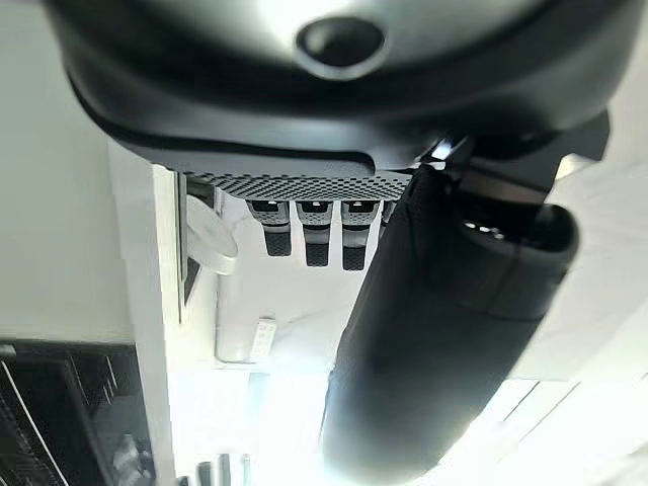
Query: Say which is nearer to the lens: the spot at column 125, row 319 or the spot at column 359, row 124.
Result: the spot at column 359, row 124
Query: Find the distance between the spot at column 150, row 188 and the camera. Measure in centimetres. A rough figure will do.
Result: 31 cm
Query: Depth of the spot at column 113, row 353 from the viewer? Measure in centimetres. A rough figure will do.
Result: 48 cm
